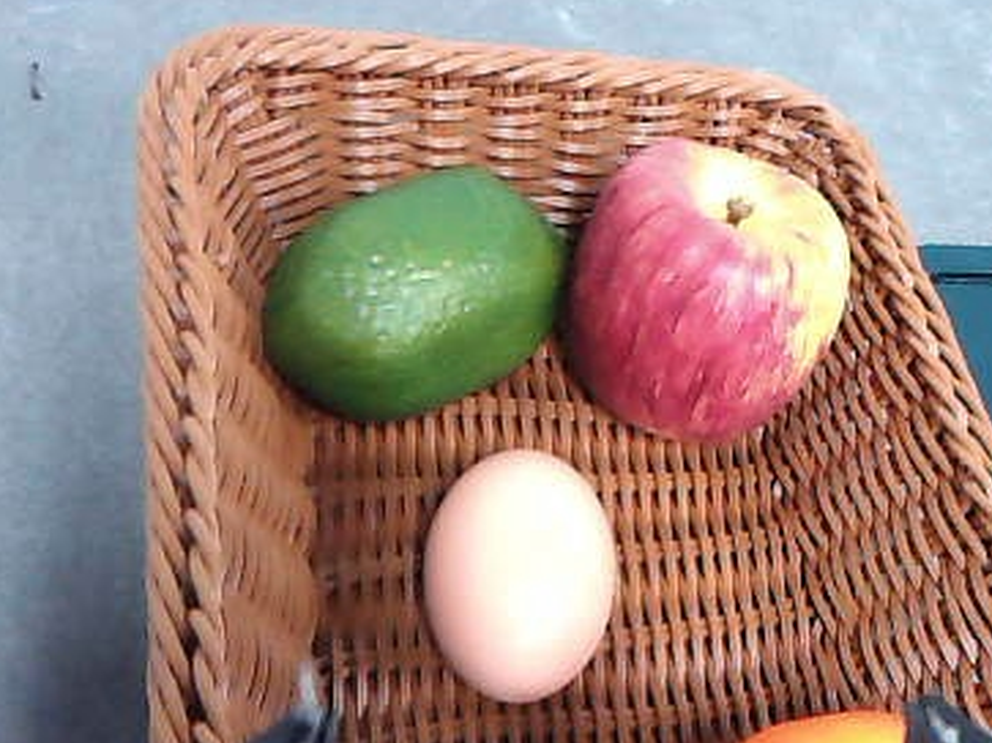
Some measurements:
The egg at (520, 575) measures 4.4 cm across.
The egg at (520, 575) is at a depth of 27.0 cm.
